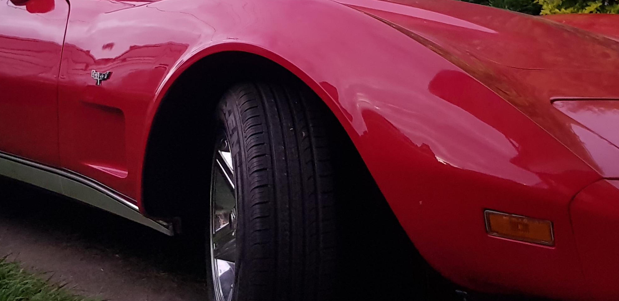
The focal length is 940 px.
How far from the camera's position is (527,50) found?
2.17 meters

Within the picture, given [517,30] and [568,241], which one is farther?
[517,30]

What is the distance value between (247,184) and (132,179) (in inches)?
20.9

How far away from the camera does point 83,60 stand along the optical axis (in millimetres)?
2667

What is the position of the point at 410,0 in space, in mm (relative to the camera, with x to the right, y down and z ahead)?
(275, -409, 2544)

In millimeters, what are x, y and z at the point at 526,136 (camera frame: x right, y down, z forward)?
(409, -26, 1767)

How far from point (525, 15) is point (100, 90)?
122 centimetres

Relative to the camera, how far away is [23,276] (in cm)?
282

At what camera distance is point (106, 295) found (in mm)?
2775

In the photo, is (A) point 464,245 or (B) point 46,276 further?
(B) point 46,276

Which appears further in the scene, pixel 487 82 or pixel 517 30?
pixel 517 30

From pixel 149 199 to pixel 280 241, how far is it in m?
0.57

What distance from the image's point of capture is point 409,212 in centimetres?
188

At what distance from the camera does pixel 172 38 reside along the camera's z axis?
2381mm

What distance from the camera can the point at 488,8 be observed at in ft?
8.81

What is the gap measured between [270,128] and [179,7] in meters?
0.55

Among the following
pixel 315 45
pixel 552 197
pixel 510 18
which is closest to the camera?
pixel 552 197

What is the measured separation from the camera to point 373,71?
6.46ft

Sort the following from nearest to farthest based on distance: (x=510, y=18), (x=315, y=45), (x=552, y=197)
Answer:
1. (x=552, y=197)
2. (x=315, y=45)
3. (x=510, y=18)

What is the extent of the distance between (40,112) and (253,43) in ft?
3.28

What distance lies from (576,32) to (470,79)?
805 mm

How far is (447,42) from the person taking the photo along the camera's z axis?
2090 millimetres

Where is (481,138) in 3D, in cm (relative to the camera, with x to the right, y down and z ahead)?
(33, -2, 180)
